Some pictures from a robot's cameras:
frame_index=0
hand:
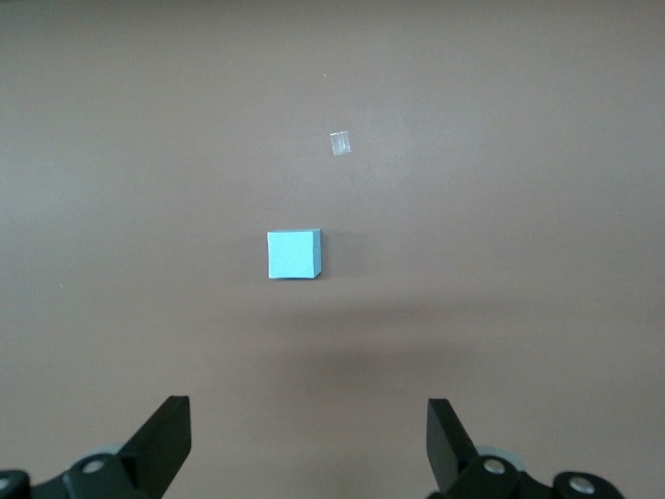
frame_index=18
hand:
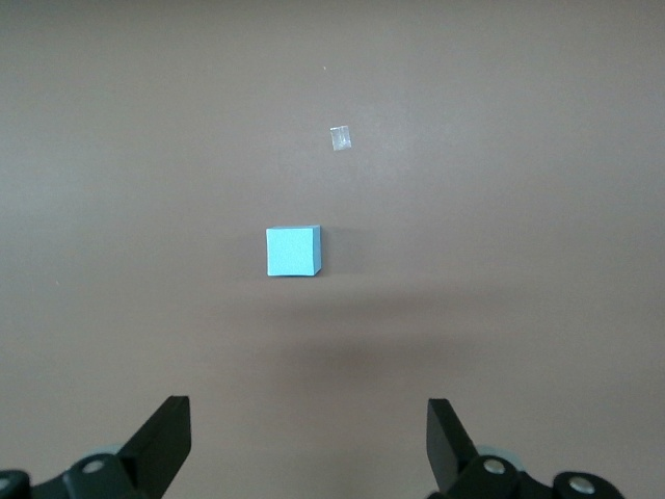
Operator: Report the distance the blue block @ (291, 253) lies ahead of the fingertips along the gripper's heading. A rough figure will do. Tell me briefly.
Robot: About 34 cm along the axis.
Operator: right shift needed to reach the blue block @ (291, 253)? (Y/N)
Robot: N
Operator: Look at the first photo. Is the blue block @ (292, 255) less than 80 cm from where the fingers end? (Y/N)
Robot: Y
